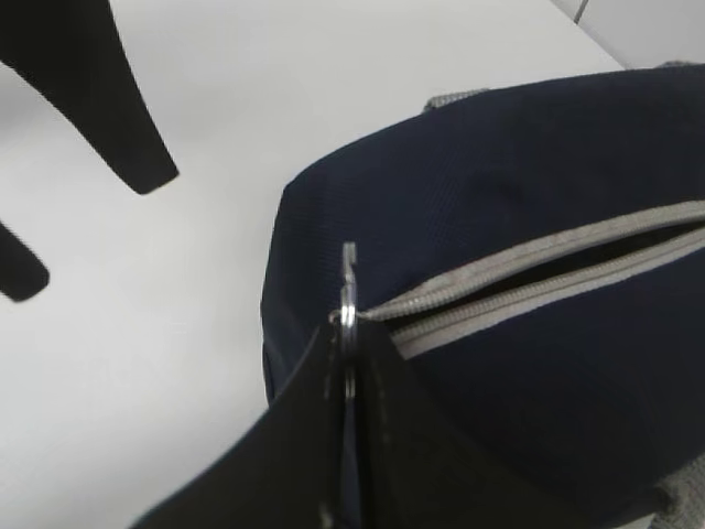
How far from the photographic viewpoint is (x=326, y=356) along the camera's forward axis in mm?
98

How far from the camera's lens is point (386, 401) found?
0.08 m

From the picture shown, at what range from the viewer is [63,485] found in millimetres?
319

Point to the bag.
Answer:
[529, 166]

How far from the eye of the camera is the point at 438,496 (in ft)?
0.20

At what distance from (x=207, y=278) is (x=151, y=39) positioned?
0.855 feet

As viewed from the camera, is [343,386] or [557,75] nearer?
[343,386]

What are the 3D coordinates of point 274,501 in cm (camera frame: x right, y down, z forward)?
(-0.9, 2.8, 6.0)

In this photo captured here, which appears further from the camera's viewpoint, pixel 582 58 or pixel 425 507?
pixel 582 58

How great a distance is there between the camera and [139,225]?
0.41m

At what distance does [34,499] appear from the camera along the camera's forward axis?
0.31 meters

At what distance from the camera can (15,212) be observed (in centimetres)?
40.7

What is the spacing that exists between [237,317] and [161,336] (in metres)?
0.05

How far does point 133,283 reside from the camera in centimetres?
38.2

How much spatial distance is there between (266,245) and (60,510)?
0.20 m

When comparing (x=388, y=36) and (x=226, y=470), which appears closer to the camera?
(x=226, y=470)

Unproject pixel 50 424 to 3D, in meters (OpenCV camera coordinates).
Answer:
(-0.187, 0.111, 0.335)

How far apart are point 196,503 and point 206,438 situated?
0.974 ft
